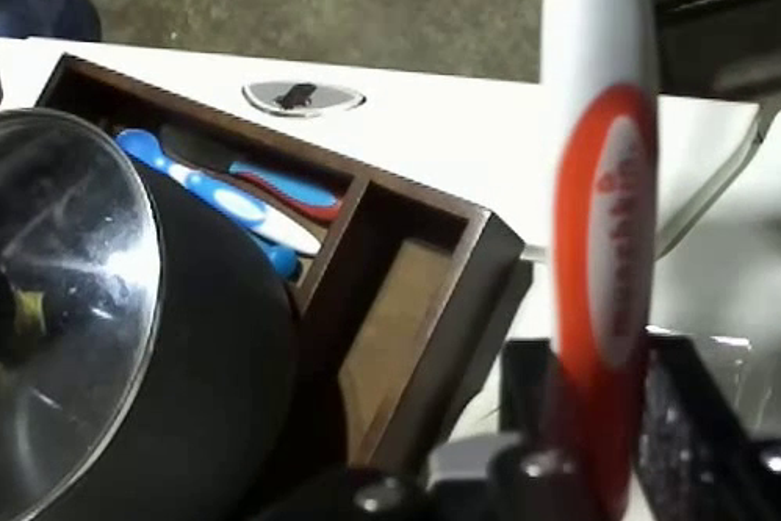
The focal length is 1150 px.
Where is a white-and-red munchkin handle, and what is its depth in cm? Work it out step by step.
Pixel: (600, 57)
Opposite edges: (553, 170), (656, 169)
Size in pixels = sqrt((656 - 553)^2 + (170 - 169)^2) = 103 px
Physical size ≈ 1.4 cm
Depth = focal length * physical size / size in pixels = 1150 * 1.4 / 103 = 15.6 cm
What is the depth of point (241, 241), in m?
0.53
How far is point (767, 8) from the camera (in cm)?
155.6
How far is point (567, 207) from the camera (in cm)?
15.4
